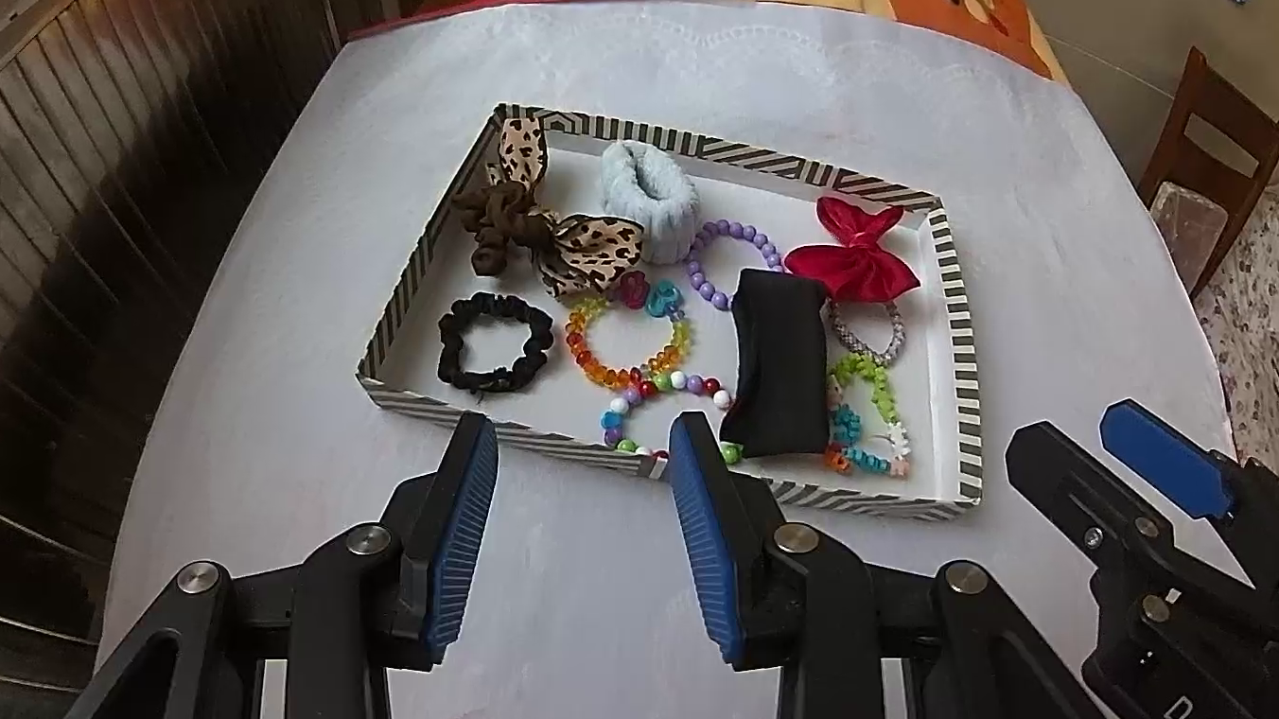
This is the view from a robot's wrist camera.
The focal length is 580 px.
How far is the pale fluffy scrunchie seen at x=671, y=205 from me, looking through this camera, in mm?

Roughly 327 mm from the viewpoint.

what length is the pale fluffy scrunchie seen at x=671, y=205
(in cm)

That's around 8.2 cm.

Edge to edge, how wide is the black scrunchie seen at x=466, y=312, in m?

Something like 0.062 m.

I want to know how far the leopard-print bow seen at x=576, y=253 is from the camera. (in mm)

Depth: 343 mm.

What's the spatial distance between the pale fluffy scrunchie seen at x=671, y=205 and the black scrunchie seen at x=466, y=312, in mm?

Around 131 mm, point to point.

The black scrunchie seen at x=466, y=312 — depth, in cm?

That's 32.7 cm.

